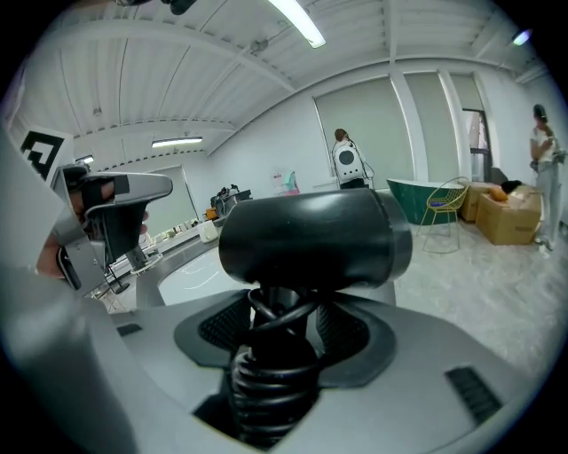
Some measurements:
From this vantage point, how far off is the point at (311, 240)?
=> Somewhere near 0.07 metres.
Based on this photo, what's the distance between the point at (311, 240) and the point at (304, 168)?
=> 2.84 metres or so.
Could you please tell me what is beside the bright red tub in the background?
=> The tub is green, with a yellow chair beside it
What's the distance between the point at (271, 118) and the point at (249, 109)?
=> The distance is about 0.57 metres.
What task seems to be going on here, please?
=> Handling a corded item with grippers
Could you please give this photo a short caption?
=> Gripper view of a black cylindrical object indoors
